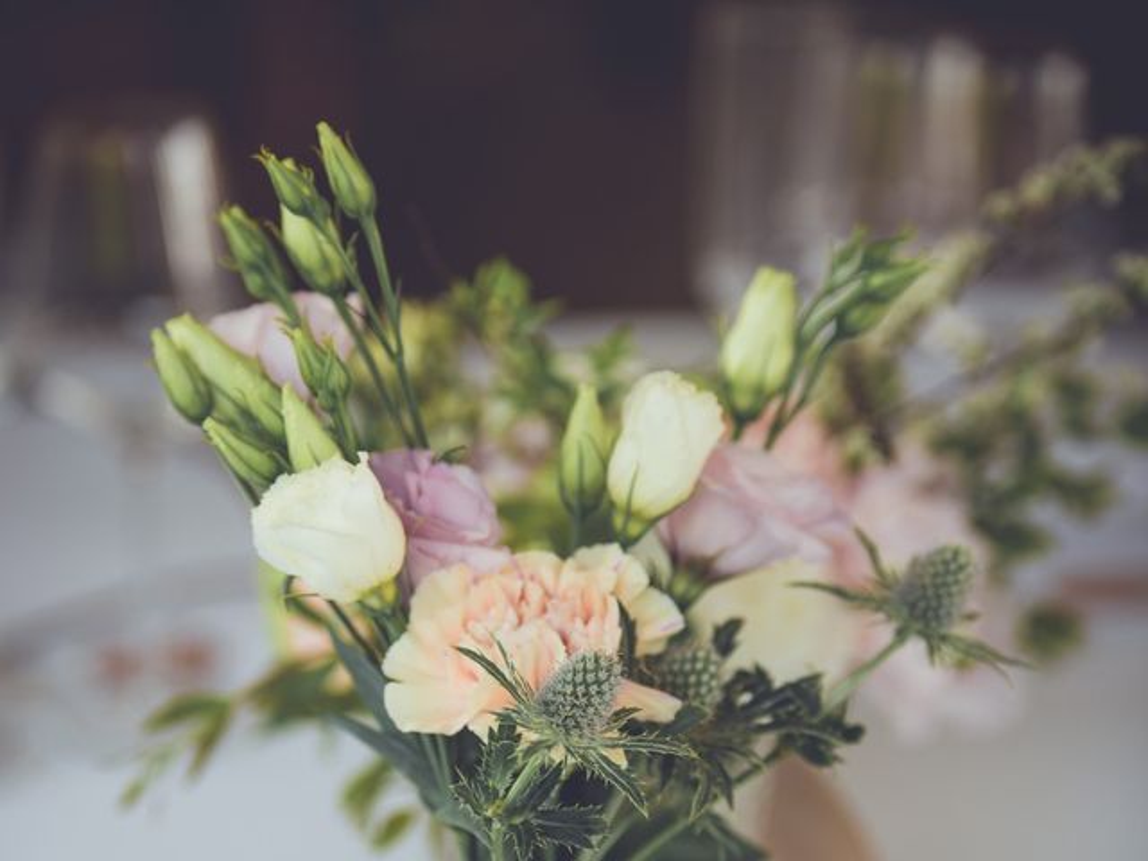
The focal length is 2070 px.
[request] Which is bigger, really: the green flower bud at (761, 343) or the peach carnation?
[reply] the peach carnation
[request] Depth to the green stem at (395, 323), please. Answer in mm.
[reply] 495 millimeters
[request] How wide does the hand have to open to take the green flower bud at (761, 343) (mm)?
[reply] 18 millimeters
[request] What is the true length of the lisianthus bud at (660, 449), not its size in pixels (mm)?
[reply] 39 millimeters
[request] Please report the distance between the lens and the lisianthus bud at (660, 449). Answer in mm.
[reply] 484 millimeters
